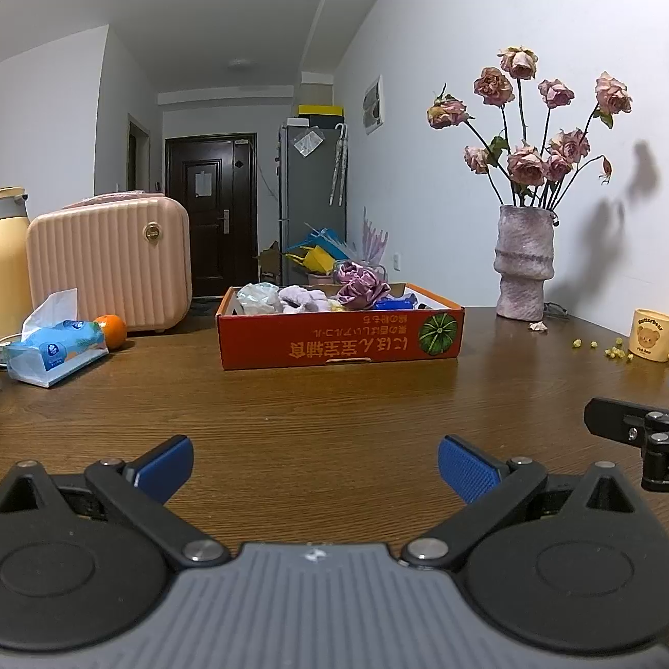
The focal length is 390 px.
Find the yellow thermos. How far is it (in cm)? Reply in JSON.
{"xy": [5, 263], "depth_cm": 54.3}
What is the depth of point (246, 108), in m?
4.230
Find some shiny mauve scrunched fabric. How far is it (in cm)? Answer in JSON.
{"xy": [361, 283], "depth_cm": 52.4}
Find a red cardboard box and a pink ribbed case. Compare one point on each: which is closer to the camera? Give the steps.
Red cardboard box: at (340, 337), depth ≈ 49.0 cm
Pink ribbed case: at (111, 260), depth ≈ 58.0 cm
Compare the depths: 49.0 < 58.0
Answer: red cardboard box
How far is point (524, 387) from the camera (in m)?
0.423
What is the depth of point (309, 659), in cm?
3.6
